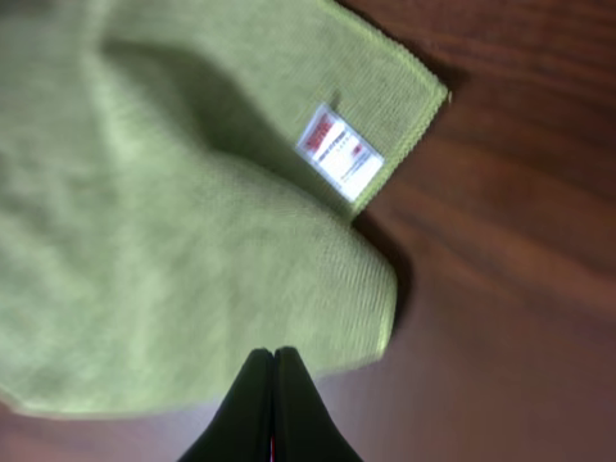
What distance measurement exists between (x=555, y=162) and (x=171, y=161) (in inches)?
6.51

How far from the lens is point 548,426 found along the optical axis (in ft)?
0.593

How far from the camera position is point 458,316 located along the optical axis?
0.600 feet

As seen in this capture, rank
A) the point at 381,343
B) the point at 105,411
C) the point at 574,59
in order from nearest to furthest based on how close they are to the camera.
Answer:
1. the point at 574,59
2. the point at 381,343
3. the point at 105,411

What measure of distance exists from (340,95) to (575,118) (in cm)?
8.8

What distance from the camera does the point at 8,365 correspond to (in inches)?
10.13

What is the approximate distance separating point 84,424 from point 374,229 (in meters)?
0.217

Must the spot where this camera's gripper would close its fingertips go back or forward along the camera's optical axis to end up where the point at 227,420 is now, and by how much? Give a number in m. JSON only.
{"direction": "back", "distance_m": 0.033}

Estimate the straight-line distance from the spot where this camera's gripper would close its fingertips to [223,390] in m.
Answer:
0.138

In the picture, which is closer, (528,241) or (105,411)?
(528,241)

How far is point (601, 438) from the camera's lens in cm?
17.6

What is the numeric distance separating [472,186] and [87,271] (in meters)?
0.202

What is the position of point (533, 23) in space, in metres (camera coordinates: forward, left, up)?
(0.160, -0.083, 0.077)

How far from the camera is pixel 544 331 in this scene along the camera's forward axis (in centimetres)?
17.6

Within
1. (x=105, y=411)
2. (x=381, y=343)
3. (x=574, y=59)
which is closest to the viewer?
(x=574, y=59)

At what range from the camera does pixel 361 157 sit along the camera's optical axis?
0.179 metres

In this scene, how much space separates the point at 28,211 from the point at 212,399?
15.3 centimetres

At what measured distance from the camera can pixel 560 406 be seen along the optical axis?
178 mm

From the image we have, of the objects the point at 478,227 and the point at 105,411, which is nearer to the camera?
the point at 478,227

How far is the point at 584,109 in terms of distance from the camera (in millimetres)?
161

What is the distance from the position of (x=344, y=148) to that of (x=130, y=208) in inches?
4.56

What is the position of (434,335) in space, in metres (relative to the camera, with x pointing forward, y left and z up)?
(0.186, -0.054, -0.045)

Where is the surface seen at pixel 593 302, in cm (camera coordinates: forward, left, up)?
(17.0, -11.0, -2.7)

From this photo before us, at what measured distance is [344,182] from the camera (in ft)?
0.601

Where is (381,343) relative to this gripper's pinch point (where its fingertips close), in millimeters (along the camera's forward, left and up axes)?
(96, -41, -16)

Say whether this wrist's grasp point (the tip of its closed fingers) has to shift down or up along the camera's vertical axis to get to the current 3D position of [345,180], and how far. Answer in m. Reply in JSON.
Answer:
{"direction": "up", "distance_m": 0.056}
